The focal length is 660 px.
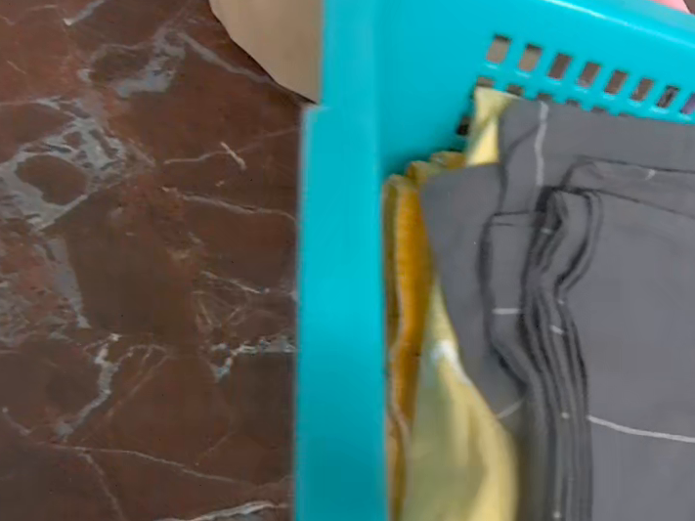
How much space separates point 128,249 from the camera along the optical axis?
0.247m

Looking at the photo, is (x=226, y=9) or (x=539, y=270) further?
(x=226, y=9)

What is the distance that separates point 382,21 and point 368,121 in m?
0.039

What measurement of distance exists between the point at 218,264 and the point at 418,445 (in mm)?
105

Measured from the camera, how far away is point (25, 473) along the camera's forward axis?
0.210 metres

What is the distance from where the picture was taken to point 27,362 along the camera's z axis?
0.225m

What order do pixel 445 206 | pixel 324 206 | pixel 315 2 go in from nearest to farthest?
pixel 324 206 < pixel 445 206 < pixel 315 2

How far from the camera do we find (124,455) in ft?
0.713

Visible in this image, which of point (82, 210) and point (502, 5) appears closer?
point (502, 5)

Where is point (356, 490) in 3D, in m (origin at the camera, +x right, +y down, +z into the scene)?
(0.002, 0.042, 0.125)

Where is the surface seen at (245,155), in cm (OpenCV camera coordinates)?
(-3.5, -3.5, 27.4)

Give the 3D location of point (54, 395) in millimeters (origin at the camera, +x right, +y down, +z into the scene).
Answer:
(-86, 40, 221)

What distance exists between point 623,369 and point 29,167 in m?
0.205

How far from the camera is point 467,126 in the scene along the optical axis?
22.6 cm

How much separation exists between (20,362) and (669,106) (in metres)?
0.223

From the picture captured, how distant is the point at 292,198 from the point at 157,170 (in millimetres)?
47

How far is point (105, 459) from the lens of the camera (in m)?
0.216

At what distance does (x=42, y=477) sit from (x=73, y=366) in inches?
1.29

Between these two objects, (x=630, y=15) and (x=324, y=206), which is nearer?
(x=324, y=206)

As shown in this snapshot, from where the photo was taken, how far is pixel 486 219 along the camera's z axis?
199mm

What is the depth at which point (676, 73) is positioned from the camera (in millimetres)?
208

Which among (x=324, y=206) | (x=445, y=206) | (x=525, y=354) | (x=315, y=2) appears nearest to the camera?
(x=324, y=206)

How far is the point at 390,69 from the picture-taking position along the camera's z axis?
0.206m
